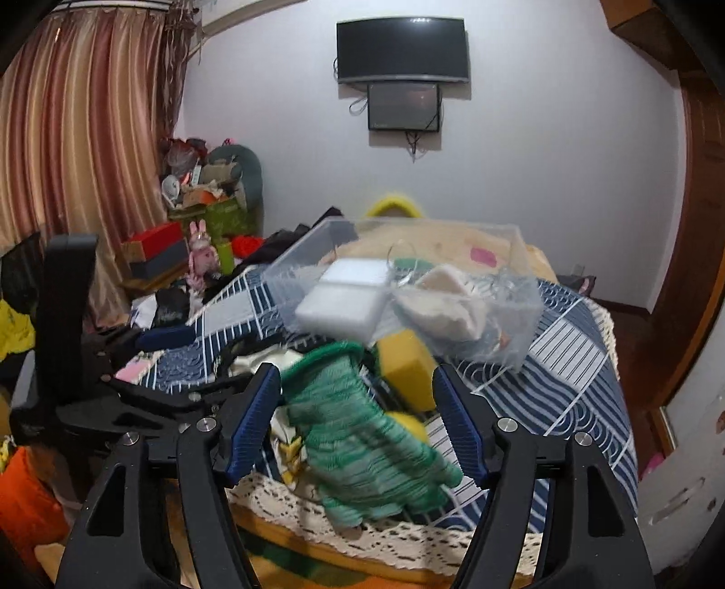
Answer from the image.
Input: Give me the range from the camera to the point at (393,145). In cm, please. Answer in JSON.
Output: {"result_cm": 140.7}
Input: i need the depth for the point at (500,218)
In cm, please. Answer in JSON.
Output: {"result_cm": 143.8}
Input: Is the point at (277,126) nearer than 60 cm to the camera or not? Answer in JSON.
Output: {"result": false}
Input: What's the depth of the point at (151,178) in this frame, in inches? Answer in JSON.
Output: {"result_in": 53.2}
